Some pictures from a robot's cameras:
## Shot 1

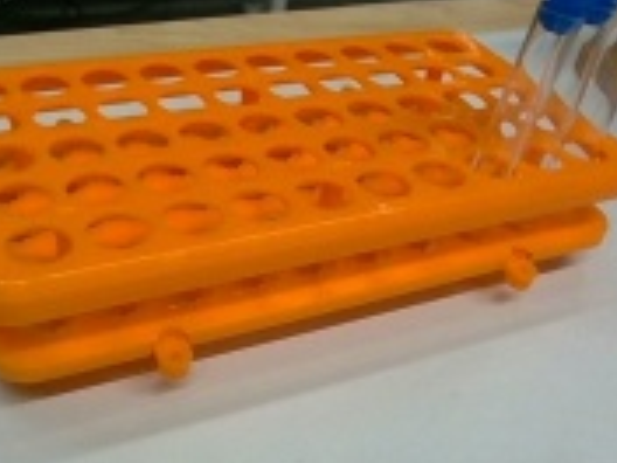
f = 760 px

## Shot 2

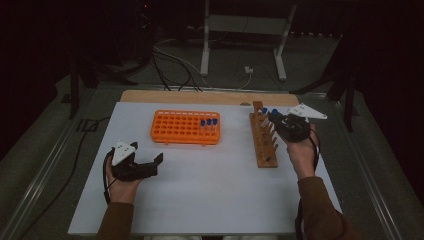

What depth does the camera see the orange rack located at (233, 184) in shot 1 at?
9.5 inches
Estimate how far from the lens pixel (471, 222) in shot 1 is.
10.3 inches
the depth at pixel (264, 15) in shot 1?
20.8 inches
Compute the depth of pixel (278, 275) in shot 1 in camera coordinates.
9.6 inches
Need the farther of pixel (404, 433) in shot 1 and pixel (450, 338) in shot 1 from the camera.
Pixel (450, 338) in shot 1
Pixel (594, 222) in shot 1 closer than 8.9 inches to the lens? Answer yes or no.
No
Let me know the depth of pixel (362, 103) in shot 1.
11.9 inches
